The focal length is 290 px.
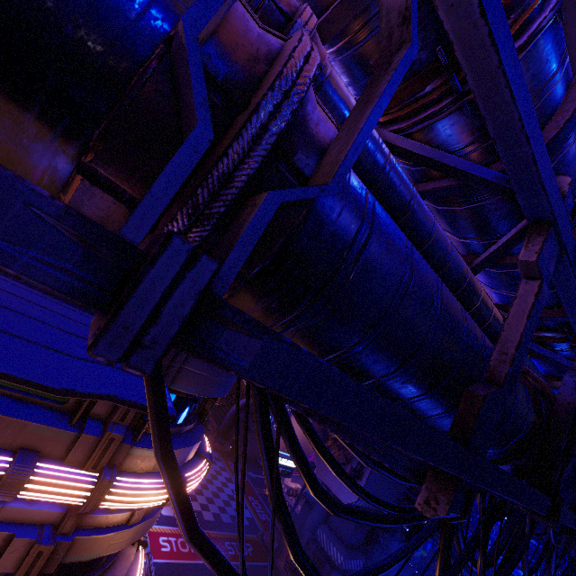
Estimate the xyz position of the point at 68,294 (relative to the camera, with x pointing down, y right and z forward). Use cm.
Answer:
(2, -53, 70)

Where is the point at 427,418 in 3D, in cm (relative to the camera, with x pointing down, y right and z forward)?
(121, 130, 268)

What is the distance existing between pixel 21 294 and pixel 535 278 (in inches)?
282

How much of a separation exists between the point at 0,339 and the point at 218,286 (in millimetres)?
3837

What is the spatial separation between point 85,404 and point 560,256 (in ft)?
30.5

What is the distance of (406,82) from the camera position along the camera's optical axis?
2.54 m

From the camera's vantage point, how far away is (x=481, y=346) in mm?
2623

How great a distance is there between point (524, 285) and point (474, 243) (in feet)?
5.95

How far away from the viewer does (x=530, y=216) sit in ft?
8.13

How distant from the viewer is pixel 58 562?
692 centimetres

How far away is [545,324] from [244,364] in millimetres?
6080

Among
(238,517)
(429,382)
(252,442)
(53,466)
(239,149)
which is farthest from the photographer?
(252,442)

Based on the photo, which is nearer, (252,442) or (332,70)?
(332,70)

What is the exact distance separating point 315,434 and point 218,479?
32875 mm

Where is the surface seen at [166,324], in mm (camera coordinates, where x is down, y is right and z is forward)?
(95, -319, 754)

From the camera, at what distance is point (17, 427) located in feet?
20.8

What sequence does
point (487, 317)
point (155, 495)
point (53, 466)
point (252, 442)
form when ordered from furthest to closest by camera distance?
point (252, 442) > point (155, 495) > point (53, 466) > point (487, 317)

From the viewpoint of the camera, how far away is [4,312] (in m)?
3.88

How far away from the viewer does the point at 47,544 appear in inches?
261

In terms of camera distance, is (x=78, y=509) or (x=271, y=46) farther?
(x=78, y=509)

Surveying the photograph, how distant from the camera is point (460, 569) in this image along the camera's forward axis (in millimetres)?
4527

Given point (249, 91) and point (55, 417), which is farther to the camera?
point (55, 417)

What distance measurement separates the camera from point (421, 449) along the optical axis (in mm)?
1659
